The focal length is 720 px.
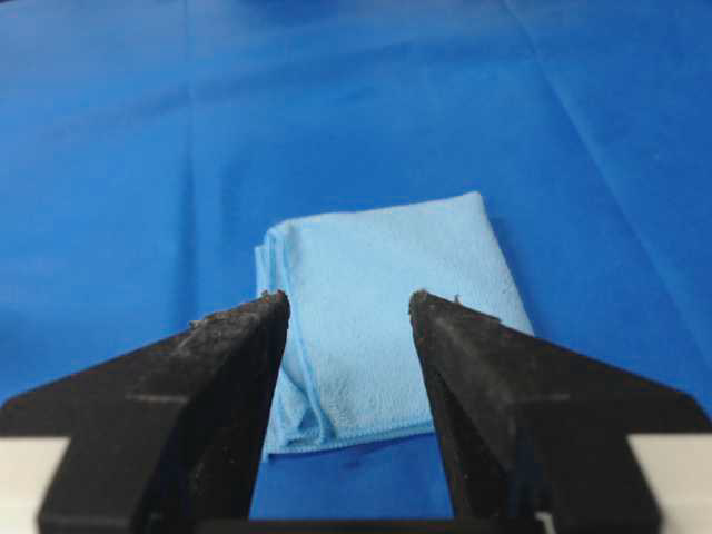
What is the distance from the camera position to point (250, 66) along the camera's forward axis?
0.61 metres

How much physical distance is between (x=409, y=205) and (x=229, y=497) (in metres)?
0.38

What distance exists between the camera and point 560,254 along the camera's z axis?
439mm

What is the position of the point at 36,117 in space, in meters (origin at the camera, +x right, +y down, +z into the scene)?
(-0.259, -0.132, 0.594)

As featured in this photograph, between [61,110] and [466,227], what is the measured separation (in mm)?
366

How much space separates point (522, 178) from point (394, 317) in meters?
0.15

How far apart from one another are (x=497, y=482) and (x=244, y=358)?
4.5 centimetres

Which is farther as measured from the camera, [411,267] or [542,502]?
[411,267]

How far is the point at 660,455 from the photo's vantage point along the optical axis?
77 mm

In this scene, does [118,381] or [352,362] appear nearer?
[118,381]

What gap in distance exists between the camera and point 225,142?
0.55 metres

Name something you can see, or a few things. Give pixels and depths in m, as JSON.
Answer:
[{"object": "towel", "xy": [350, 296], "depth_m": 0.411}]

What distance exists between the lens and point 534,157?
499 mm

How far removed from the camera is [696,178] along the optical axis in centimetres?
46.9

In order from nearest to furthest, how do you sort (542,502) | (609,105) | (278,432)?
(542,502), (278,432), (609,105)

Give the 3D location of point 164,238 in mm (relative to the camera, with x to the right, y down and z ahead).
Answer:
(-125, -26, 484)

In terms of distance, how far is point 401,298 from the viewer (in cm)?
40.7

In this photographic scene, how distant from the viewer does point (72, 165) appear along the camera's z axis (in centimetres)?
54.7
